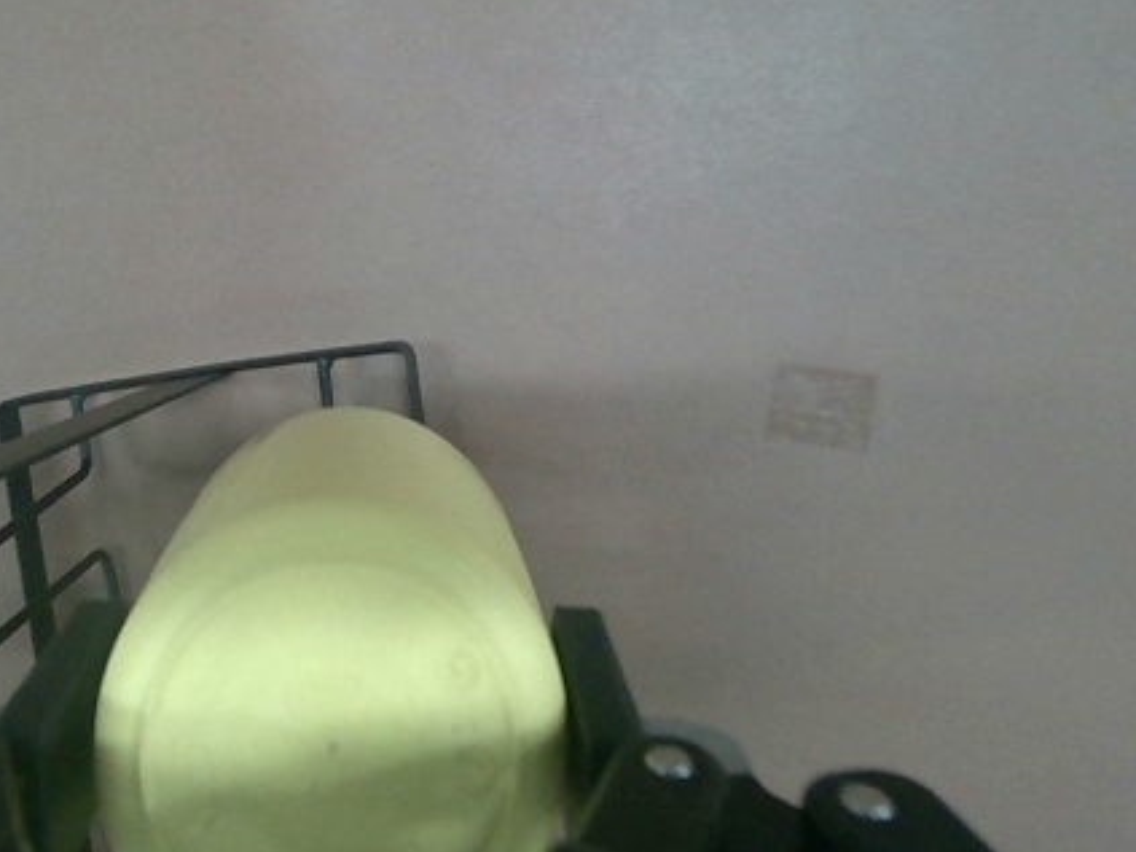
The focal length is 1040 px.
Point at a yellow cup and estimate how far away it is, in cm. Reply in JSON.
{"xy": [326, 662], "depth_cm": 11.8}
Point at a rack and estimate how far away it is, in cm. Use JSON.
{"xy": [122, 412], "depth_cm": 31.1}
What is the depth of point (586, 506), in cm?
31.3
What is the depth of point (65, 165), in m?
0.33
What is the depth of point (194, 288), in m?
0.32
